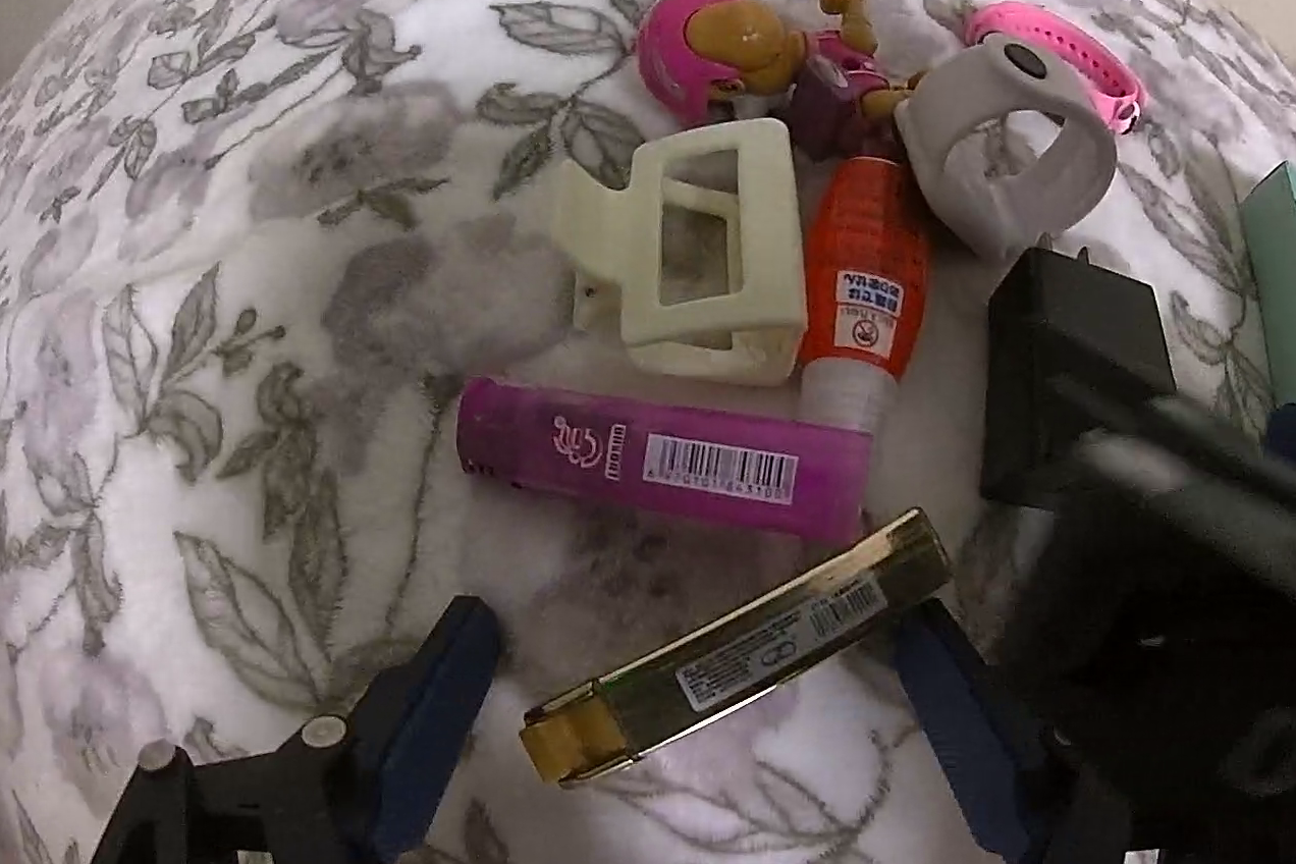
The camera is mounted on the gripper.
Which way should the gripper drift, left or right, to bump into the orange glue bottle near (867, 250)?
Right.

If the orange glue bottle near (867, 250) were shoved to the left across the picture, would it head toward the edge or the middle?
The middle.

